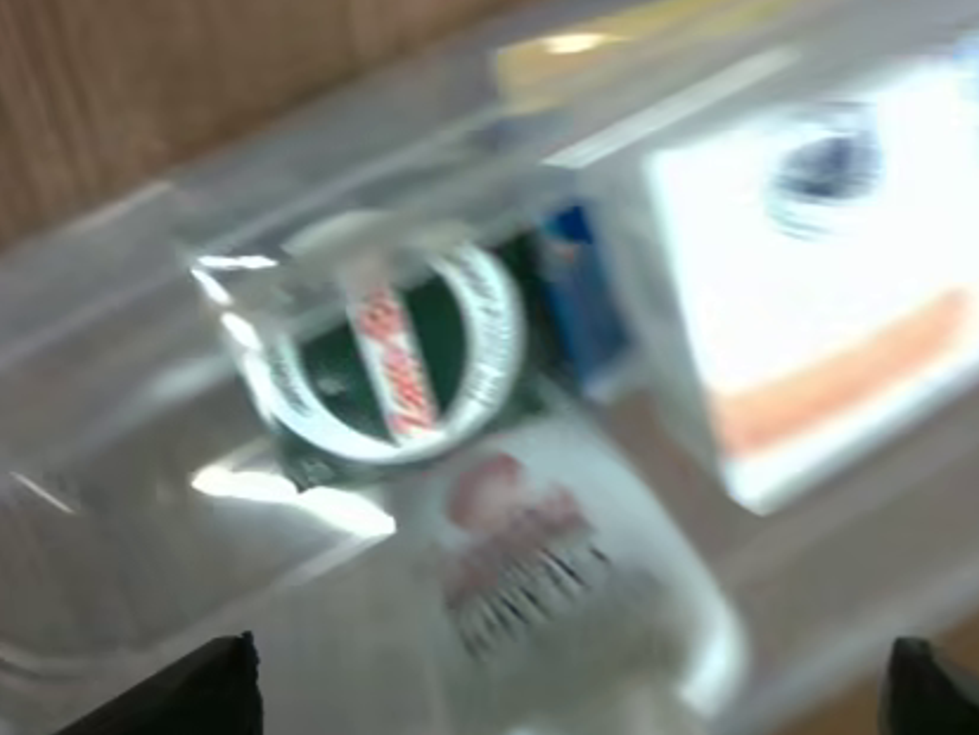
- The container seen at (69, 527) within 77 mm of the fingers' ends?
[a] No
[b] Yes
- a
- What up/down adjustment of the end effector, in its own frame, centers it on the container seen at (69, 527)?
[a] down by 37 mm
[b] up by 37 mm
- a
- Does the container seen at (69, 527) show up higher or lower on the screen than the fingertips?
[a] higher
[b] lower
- a
